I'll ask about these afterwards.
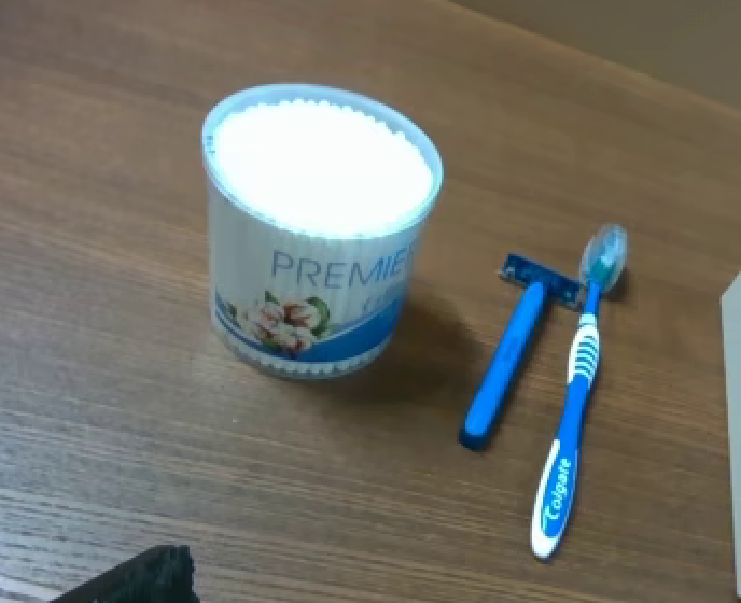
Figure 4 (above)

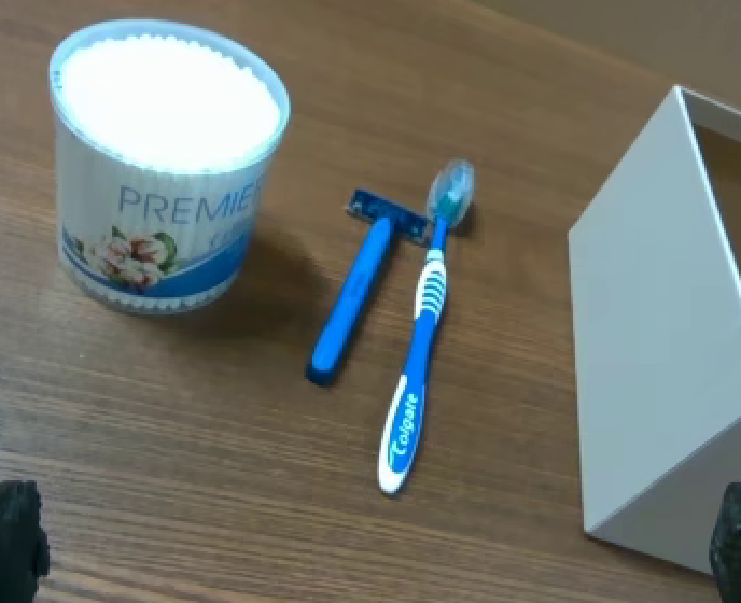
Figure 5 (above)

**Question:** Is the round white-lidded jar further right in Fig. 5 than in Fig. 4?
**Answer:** No

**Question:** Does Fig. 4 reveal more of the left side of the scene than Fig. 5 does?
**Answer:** Yes

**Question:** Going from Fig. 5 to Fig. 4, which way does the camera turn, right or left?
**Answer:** Left

